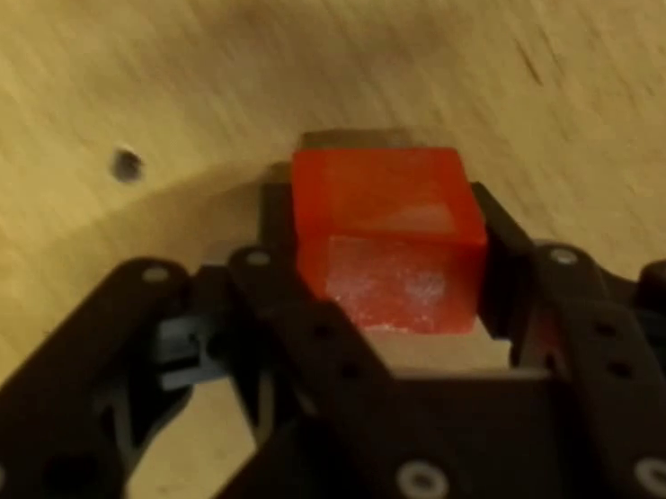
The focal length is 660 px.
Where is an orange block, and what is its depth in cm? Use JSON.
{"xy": [391, 248], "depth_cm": 14.0}
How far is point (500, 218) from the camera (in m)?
0.147
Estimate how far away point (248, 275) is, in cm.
11.9
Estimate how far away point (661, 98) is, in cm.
17.7
